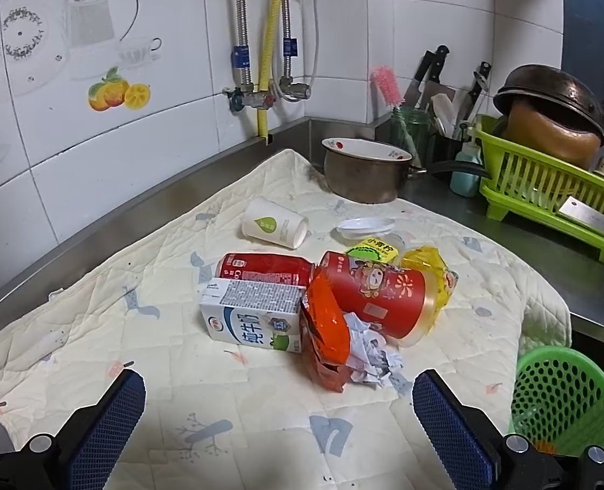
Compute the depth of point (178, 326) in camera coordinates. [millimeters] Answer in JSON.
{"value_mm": 380}
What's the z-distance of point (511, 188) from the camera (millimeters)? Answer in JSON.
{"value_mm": 580}
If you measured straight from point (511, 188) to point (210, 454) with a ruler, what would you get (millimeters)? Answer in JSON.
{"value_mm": 683}
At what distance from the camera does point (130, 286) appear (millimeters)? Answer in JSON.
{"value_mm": 414}
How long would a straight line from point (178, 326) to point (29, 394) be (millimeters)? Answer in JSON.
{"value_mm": 214}
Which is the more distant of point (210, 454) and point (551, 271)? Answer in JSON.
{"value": "point (551, 271)"}
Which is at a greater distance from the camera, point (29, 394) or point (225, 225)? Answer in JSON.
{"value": "point (225, 225)"}
